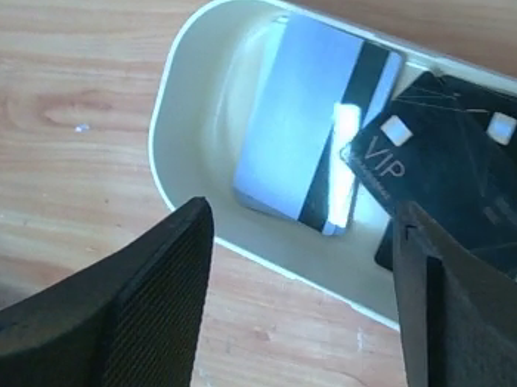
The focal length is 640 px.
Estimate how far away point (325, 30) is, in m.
0.275
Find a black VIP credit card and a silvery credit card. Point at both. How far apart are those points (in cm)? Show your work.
Black VIP credit card: pixel (423, 157), depth ~ 26.5 cm
Silvery credit card: pixel (331, 73), depth ~ 27.6 cm
Difference across the image ~ 5.2 cm
Depth difference = 27.6 - 26.5 = 1.1 cm
Distance = sqrt(difference across the image**2 + depth difference**2) = sqrt(5.2**2 + 1.1**2) = 5.3 cm
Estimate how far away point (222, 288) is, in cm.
31.6
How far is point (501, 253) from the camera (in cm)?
25.6
